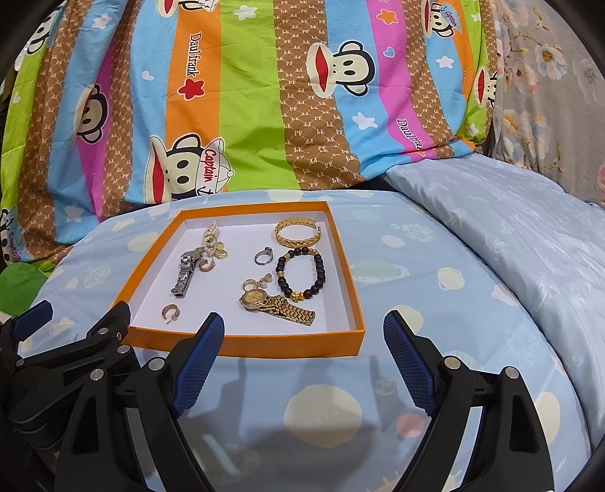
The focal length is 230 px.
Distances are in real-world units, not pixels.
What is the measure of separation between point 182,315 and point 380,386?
0.173 m

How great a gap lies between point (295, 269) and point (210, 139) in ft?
1.311

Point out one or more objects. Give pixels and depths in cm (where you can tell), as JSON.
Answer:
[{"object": "orange-rimmed box lid", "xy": [245, 346], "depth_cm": 14.8}, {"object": "silver watch", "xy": [184, 274], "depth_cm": 21.9}, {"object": "gold hoop earring", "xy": [170, 312]}, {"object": "gold watch", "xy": [275, 305], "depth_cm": 18.6}, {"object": "black bead bracelet", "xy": [300, 273]}, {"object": "silver ring", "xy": [263, 257]}]

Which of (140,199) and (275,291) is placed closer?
(275,291)

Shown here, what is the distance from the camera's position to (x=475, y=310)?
0.181m

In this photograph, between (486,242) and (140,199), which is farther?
(140,199)

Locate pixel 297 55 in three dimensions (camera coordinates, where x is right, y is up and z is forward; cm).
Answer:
(-1.8, 51.7, 44.6)

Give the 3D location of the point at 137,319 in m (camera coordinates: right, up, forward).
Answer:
(-0.157, -0.062, 0.175)

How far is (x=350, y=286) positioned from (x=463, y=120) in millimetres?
903

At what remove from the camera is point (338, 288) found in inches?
8.46

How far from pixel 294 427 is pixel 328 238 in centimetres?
21.5

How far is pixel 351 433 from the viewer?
4.33 inches

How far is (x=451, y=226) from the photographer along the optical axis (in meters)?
0.293

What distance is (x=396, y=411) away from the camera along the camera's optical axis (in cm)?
11.9

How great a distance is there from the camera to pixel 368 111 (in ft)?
1.672

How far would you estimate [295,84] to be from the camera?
0.461m

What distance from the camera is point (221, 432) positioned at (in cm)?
10.9

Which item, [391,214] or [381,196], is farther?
[381,196]
